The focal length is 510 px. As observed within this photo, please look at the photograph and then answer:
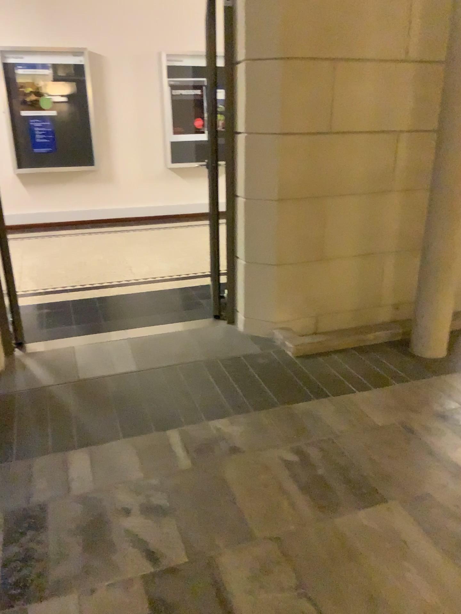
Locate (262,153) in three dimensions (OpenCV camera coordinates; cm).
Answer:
(19, -88, 306)

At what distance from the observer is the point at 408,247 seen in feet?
11.7

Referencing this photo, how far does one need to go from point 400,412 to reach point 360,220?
135cm

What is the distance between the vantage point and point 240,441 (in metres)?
2.36

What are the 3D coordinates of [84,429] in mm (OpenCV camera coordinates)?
(-697, 619, 2436)

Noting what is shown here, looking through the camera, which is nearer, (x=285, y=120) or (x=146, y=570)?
(x=146, y=570)

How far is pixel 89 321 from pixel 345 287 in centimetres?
185

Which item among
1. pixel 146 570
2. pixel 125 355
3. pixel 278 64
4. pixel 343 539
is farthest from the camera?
pixel 125 355

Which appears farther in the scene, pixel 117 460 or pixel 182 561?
pixel 117 460

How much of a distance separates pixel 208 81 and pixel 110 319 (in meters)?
1.78

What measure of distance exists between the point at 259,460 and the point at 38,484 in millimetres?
923

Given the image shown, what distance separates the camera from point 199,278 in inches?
185

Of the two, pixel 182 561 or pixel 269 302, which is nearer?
pixel 182 561

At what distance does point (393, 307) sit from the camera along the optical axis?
3674mm

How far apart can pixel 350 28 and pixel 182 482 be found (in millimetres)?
2605

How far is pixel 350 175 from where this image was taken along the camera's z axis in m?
3.23

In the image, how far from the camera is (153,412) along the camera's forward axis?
2576mm

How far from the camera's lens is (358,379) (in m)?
2.91

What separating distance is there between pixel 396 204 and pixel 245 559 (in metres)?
2.52

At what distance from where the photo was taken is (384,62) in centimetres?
305

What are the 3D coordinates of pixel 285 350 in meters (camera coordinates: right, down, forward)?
(0.36, 0.32, 3.22)

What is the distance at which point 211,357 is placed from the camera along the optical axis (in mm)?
3139

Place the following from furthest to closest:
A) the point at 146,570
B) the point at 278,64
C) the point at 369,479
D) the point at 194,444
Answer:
the point at 278,64 > the point at 194,444 > the point at 369,479 > the point at 146,570
